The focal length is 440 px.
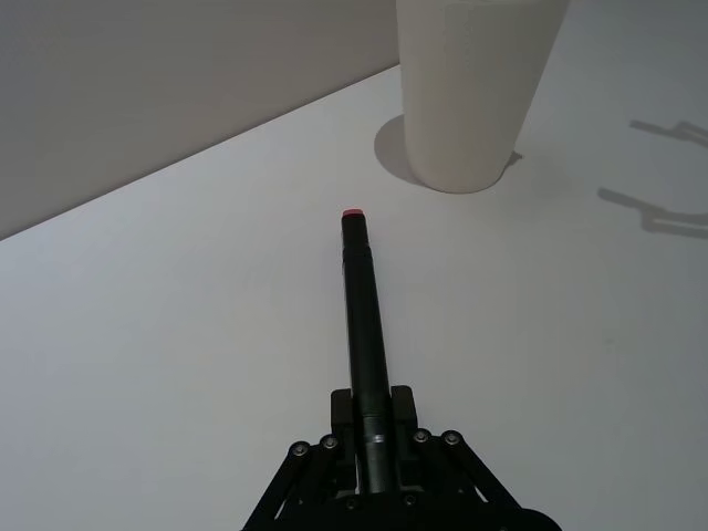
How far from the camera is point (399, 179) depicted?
28.1cm

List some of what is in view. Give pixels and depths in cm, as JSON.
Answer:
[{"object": "held pen", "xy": [363, 315], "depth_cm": 18.1}, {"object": "pen holder", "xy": [477, 87], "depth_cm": 20.5}]

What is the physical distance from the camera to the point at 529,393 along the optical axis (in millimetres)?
186

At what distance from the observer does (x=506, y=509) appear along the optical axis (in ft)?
0.363

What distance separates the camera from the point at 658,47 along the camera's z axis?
0.386 metres

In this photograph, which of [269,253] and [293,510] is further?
[269,253]

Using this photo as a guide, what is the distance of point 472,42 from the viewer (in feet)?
0.614

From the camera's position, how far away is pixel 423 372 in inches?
7.67

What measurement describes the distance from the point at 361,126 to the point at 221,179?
109 mm

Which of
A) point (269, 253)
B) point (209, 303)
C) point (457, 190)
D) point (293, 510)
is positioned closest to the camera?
point (293, 510)

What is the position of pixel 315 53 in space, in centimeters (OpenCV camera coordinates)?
(-3.0, -15.4, 32.5)

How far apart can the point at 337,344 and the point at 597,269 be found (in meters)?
0.141

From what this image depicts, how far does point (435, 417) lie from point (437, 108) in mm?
150

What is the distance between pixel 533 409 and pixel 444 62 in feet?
0.520

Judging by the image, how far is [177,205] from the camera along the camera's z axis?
26.9 cm

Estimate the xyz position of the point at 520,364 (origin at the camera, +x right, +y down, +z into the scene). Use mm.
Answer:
(74, 47, 195)

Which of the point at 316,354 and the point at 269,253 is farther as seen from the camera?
the point at 269,253

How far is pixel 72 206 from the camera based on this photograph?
271 millimetres
